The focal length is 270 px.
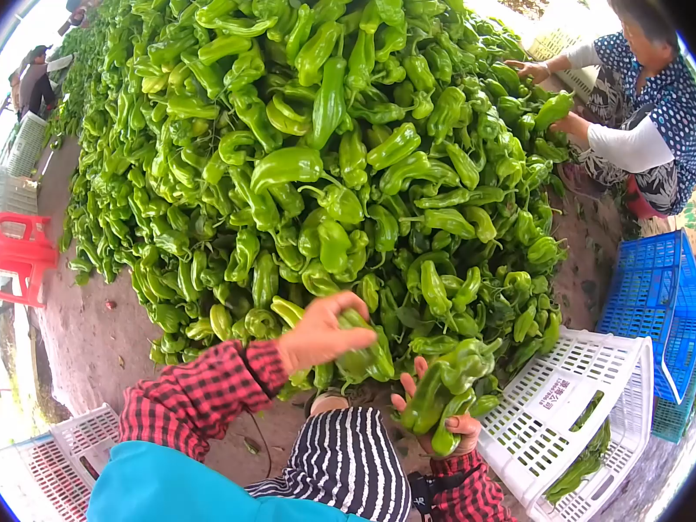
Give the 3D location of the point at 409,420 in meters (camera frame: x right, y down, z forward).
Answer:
(0.076, 0.194, 0.280)

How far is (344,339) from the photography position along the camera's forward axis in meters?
0.281

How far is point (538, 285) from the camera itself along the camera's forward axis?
51.2cm

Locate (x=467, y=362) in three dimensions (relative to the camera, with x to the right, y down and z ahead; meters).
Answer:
(0.124, 0.104, 0.242)

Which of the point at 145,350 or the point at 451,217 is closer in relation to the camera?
the point at 451,217

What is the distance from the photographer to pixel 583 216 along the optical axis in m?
0.591

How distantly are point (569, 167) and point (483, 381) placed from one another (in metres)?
0.673

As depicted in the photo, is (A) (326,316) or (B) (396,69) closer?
(A) (326,316)

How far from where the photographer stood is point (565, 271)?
0.574m

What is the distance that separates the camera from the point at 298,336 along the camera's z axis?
10.88 inches

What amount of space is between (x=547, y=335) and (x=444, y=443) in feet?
1.518

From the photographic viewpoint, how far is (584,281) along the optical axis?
1.871 ft

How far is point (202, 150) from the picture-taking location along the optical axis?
1.436ft

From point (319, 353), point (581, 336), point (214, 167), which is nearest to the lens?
point (319, 353)

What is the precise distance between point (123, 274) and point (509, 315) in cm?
108.5

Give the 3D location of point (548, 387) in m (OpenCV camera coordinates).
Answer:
(0.457, 0.283, 0.425)

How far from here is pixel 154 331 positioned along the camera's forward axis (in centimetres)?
65.2

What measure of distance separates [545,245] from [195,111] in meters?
0.744

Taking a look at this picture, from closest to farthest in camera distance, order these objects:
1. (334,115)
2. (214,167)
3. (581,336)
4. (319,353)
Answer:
(319,353), (334,115), (214,167), (581,336)

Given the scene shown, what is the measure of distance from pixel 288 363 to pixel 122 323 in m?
0.777

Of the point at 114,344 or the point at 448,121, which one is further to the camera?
the point at 114,344

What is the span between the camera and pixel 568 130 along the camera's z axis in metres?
0.513

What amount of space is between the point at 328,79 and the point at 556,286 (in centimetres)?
74.5
